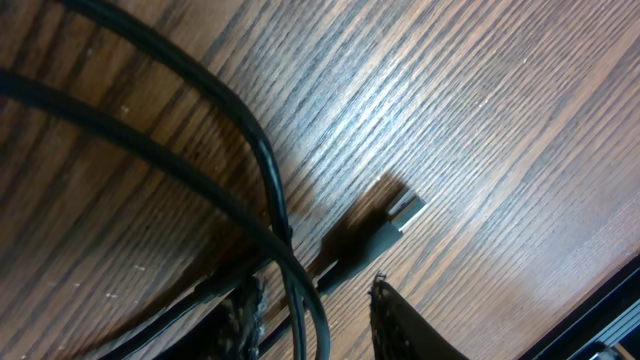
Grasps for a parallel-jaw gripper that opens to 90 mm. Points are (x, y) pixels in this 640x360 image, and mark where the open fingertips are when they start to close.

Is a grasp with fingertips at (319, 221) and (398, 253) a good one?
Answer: Yes

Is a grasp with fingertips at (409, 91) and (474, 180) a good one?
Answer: No

